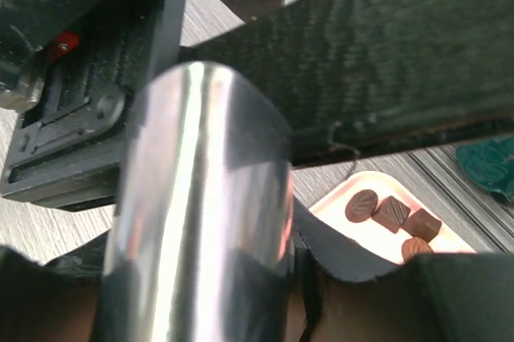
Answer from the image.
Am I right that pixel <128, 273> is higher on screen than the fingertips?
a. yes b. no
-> b
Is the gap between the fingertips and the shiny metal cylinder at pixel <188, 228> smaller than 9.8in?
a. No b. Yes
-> b
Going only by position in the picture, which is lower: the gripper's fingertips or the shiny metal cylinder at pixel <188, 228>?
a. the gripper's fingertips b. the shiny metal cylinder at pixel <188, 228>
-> b
